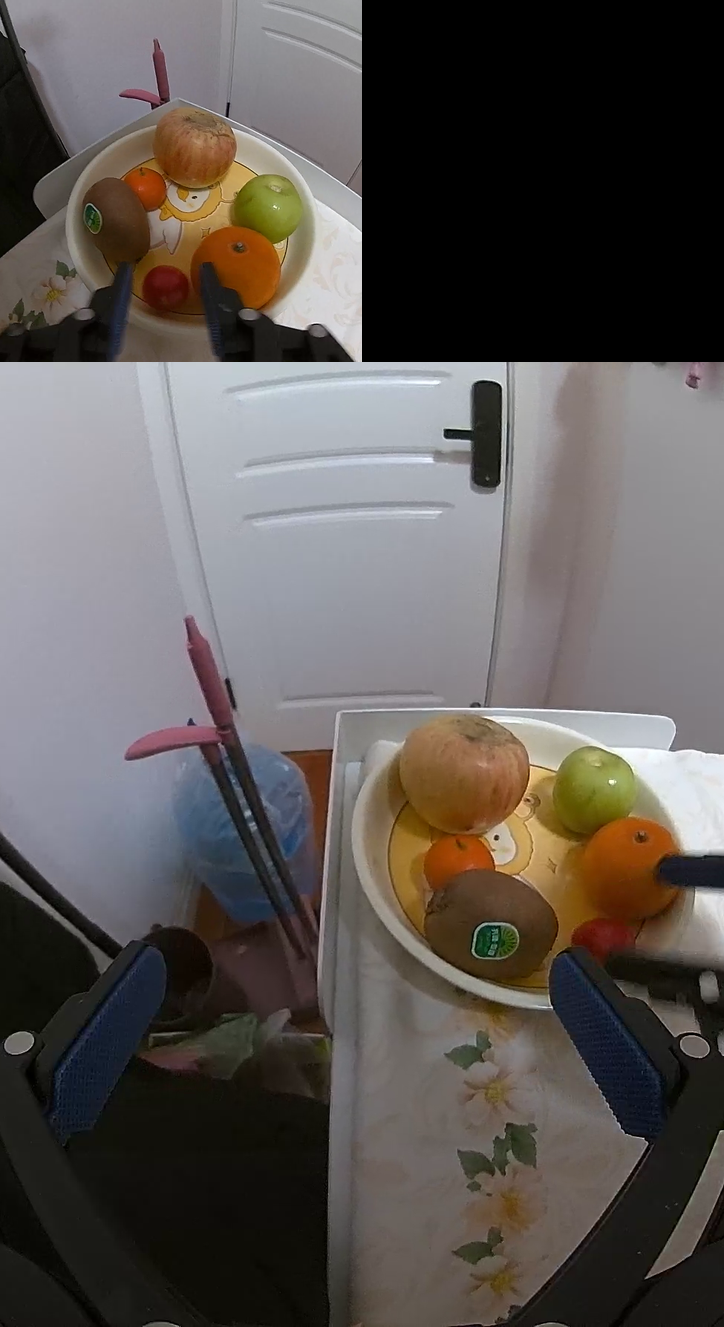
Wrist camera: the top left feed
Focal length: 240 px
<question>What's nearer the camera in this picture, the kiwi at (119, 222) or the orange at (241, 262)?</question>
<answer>The orange, by the look of it.</answer>
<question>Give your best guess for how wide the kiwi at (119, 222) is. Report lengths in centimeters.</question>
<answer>Close to 4.1 cm.</answer>
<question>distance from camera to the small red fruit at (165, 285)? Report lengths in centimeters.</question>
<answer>Roughly 13.7 cm.</answer>
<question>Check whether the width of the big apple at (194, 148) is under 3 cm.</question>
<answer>No.</answer>
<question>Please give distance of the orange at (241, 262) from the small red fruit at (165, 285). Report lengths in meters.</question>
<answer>Roughly 0.046 m.</answer>
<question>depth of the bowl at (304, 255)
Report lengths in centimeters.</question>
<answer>Roughly 14.6 cm.</answer>
